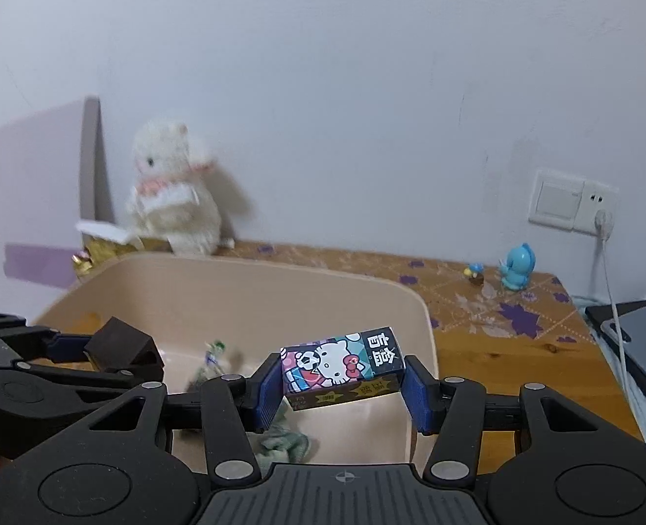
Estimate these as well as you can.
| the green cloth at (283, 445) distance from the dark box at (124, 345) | 138 millimeters |
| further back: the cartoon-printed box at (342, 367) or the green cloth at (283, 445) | The green cloth |
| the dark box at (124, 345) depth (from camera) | 194 millimeters |
